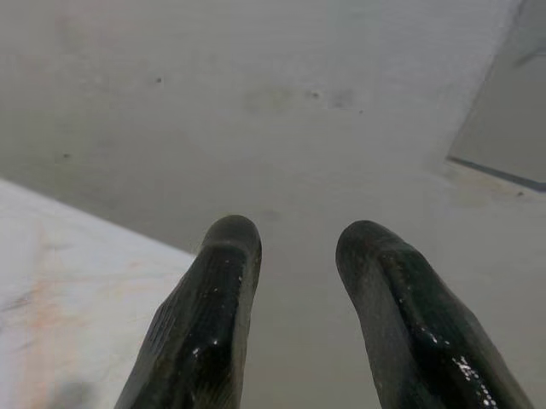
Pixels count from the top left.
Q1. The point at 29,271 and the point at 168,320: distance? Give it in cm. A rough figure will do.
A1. 26 cm

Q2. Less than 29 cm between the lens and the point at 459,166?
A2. No

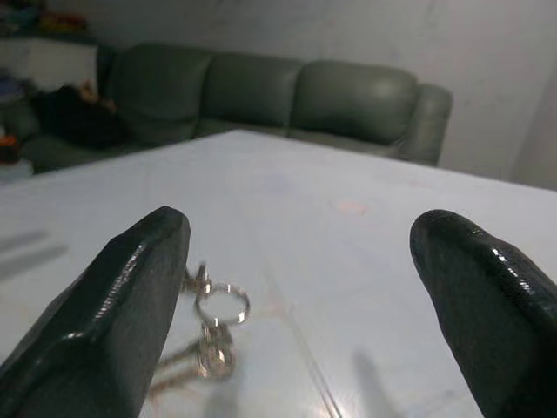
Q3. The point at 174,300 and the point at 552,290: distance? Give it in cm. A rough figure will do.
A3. 8 cm

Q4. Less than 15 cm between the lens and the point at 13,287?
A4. No

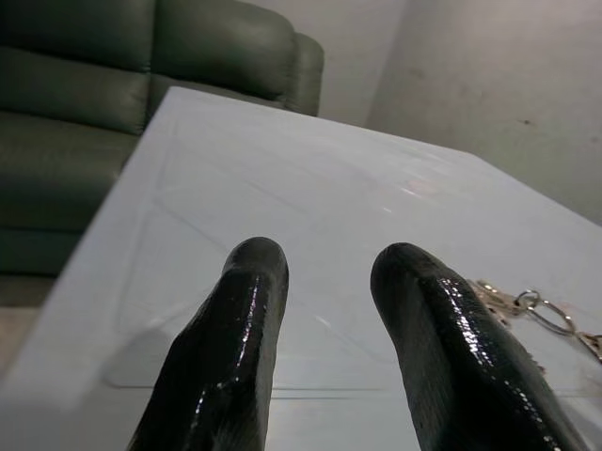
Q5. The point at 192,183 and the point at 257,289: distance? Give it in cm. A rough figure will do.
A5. 31 cm

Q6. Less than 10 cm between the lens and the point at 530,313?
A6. No

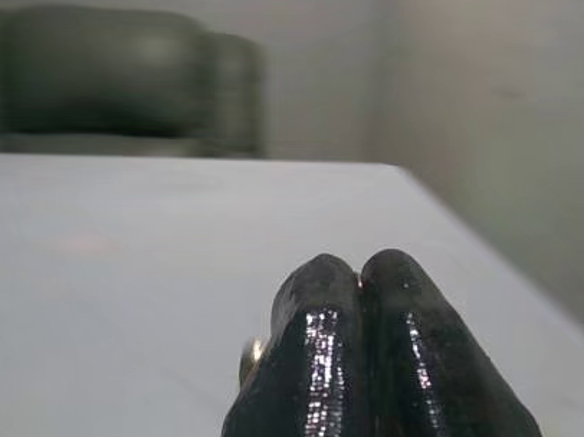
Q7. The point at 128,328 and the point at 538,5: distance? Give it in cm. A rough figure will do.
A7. 83 cm

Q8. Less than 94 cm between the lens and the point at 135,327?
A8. Yes

